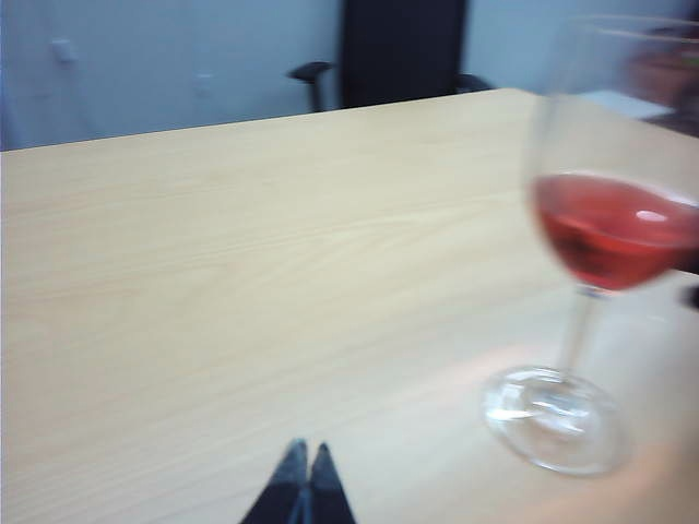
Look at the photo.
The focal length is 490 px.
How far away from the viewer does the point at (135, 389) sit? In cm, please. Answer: The depth is 28.7 centimeters.
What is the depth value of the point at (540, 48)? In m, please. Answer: 2.240 meters from the camera.
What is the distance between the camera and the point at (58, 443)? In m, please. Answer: Looks like 0.255 meters.
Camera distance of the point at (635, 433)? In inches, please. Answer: It's 10.6 inches away.
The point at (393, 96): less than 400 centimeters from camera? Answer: yes
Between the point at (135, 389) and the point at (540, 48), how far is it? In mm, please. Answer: 2405 millimeters
